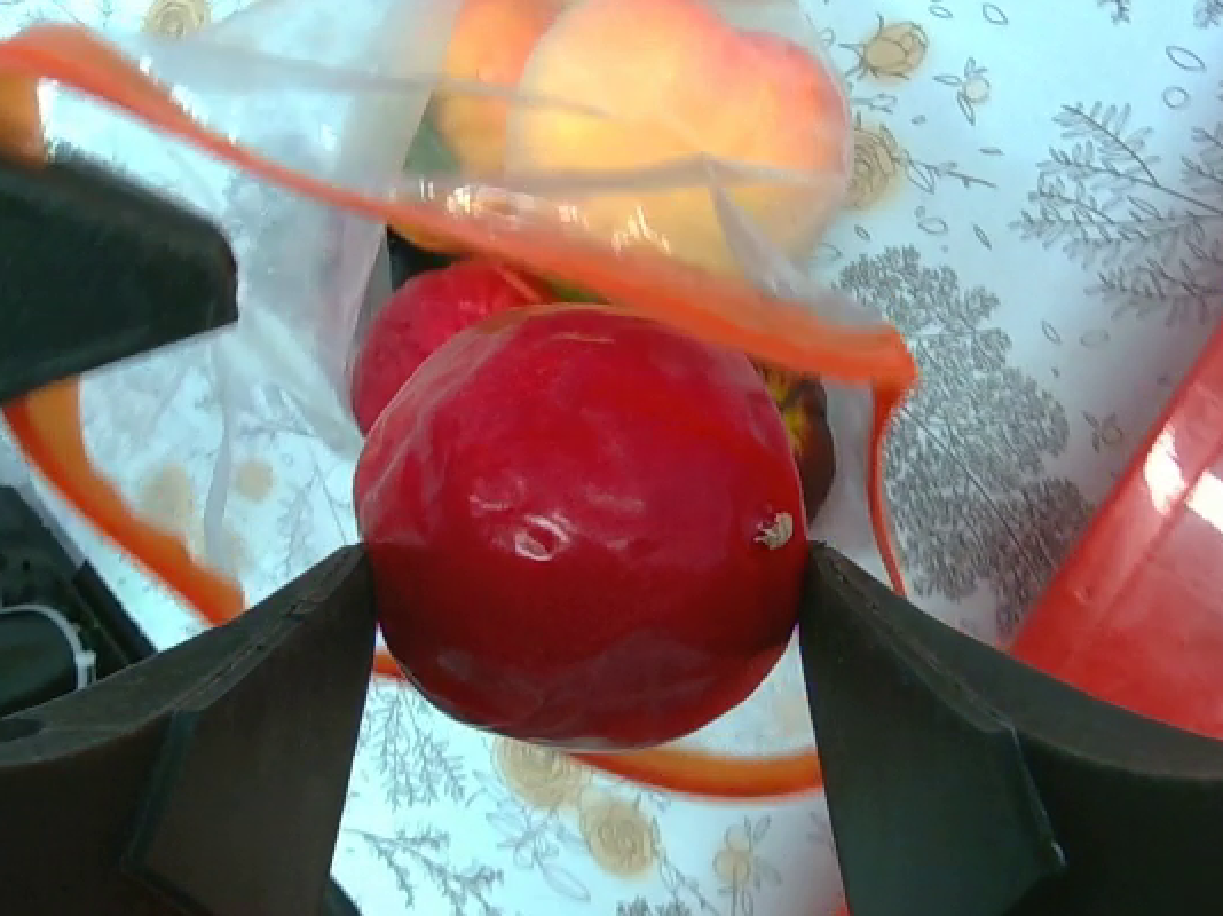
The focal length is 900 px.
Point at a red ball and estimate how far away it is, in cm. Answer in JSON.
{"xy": [580, 488], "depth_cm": 12.1}
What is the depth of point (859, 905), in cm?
11.6
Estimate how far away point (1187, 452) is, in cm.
19.4
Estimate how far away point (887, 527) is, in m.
0.292
